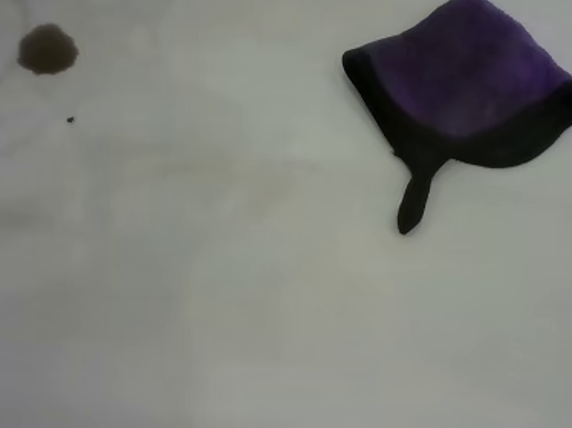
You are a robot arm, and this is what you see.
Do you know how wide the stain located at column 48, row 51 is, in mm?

around 36 millimetres

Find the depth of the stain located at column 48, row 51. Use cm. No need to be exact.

around 59 centimetres

